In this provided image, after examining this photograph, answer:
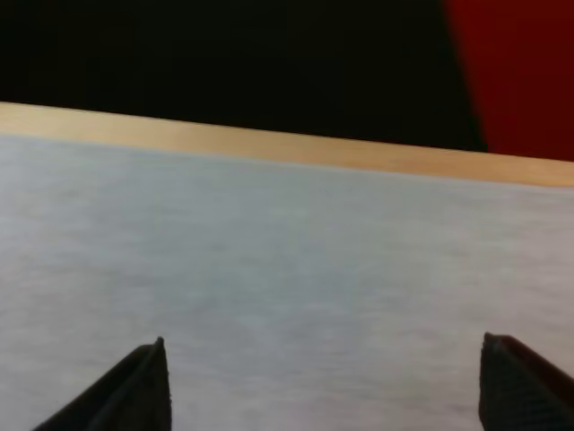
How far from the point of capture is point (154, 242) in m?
0.459

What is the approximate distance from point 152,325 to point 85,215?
13.8 cm

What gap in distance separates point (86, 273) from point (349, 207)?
0.222 m

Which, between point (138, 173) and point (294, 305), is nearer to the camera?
point (294, 305)

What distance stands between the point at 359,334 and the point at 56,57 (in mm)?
618

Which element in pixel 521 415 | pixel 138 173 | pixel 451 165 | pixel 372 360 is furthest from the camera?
pixel 138 173

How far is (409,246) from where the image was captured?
425 mm

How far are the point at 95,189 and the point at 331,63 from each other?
0.370 meters

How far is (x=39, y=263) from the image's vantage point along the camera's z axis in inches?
18.19

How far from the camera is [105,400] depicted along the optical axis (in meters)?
0.080

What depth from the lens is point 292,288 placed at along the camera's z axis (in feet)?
1.361

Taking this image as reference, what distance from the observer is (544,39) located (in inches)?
27.11

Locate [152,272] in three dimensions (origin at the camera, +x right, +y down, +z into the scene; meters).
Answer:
(-0.114, 0.039, 0.441)

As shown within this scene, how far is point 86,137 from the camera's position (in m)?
0.553

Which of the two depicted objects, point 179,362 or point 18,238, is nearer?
point 179,362

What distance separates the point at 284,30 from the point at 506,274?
1.579 feet

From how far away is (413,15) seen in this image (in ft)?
2.338

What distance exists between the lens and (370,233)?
17.21 inches

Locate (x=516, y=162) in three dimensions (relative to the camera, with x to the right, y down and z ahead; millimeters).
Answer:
(188, -52, 465)

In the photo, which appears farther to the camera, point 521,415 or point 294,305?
point 294,305

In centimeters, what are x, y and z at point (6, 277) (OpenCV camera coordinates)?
(-23.8, 4.4, 45.8)

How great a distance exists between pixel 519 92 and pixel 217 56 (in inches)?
16.34

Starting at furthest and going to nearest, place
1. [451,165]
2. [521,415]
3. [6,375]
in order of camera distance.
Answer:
[451,165] > [6,375] > [521,415]
